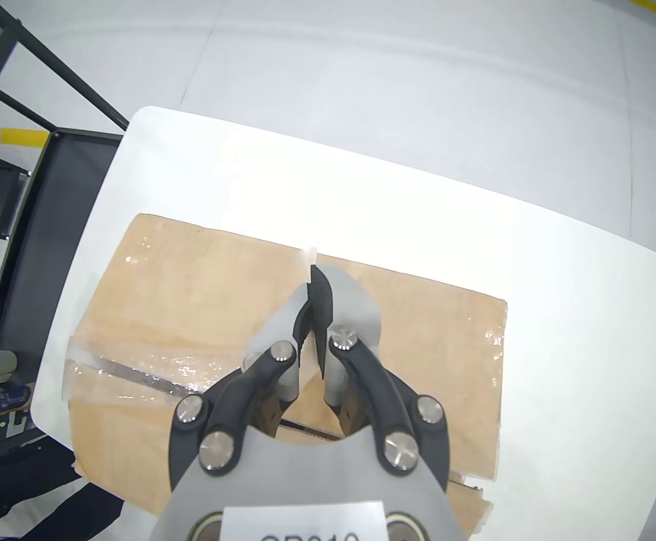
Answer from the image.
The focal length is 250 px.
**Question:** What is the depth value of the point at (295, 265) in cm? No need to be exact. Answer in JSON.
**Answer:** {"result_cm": 20}

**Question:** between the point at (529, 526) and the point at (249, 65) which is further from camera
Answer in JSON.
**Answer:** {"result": "point at (249, 65)"}

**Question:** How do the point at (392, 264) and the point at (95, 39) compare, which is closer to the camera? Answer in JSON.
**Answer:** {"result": "point at (392, 264)"}

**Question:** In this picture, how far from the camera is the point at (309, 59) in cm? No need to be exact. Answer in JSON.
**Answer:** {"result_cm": 112}

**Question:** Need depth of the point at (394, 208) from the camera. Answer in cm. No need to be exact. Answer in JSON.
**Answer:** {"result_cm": 36}

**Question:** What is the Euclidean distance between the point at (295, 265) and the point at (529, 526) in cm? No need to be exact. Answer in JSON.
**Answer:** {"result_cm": 47}

